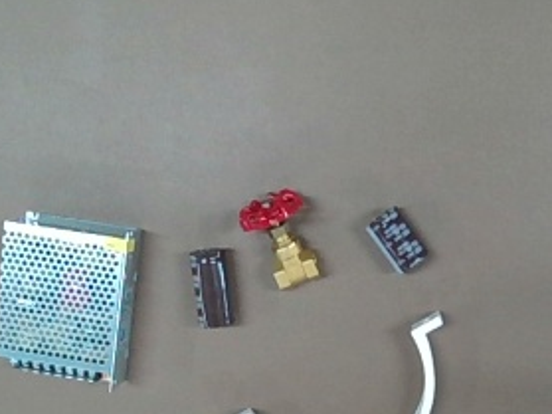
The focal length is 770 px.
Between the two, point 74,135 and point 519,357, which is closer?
point 519,357

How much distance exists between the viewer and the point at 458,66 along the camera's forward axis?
606 millimetres

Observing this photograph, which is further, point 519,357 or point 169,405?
point 169,405

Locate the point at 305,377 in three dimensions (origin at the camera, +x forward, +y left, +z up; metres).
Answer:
(0.629, -0.025, -0.142)

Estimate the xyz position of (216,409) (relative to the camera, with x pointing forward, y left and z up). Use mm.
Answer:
(640, 50, -171)

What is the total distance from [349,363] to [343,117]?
199mm

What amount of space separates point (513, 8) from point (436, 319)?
24.8cm

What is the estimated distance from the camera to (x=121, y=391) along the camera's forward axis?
651mm

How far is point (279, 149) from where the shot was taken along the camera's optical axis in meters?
0.63

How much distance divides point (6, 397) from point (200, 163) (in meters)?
0.26

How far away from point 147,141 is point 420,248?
23.6cm

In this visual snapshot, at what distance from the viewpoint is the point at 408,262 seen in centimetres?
59.2

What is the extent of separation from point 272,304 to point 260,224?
0.250 ft

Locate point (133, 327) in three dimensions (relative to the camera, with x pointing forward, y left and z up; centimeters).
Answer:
(64.7, 11.9, -10.2)

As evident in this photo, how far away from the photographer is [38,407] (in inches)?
26.03

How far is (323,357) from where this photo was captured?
24.68 inches

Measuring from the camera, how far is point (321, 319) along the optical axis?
0.63 m

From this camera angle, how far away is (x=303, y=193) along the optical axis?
0.62 metres

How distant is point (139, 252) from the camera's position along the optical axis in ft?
2.11

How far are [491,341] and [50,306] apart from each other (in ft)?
1.17
